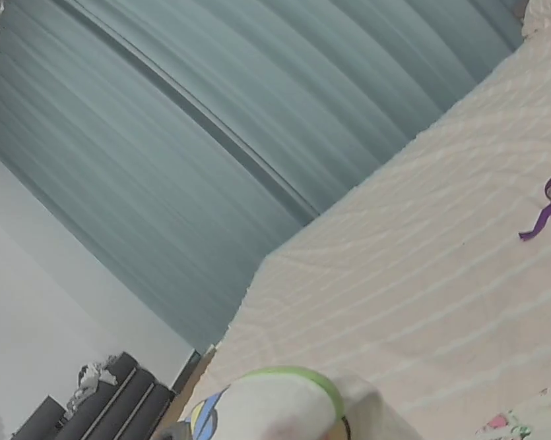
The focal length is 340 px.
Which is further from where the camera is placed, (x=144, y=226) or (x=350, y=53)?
(x=144, y=226)

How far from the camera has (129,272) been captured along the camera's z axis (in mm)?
2490

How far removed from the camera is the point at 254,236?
203.5cm

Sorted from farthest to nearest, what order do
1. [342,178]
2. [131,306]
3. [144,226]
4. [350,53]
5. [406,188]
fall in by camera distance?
[131,306] > [144,226] > [342,178] > [350,53] > [406,188]

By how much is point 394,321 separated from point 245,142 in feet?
4.512

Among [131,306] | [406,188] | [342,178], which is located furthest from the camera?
[131,306]

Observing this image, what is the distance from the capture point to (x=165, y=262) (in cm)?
232.7

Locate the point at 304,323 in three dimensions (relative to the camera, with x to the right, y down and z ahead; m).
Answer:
(0.082, 0.268, 0.887)

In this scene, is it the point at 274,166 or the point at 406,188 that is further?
the point at 274,166

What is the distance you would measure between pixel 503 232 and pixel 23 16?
271.4cm

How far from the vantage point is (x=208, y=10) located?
1.529m

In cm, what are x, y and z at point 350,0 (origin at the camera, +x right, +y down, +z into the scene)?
(36.3, -94.9, 139.2)

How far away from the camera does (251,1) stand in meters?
1.476

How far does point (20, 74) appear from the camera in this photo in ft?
6.280

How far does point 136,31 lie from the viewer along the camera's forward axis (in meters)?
1.640

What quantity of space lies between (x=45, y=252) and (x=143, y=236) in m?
0.850

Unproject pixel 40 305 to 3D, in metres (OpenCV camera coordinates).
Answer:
(-1.857, 0.684, 2.249)

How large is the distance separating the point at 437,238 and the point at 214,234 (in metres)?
1.562

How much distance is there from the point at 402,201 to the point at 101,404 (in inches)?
86.44

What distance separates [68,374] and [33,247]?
103.7 cm

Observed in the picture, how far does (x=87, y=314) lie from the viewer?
7.249 ft

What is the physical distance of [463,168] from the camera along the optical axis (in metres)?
0.841

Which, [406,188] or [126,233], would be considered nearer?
[406,188]
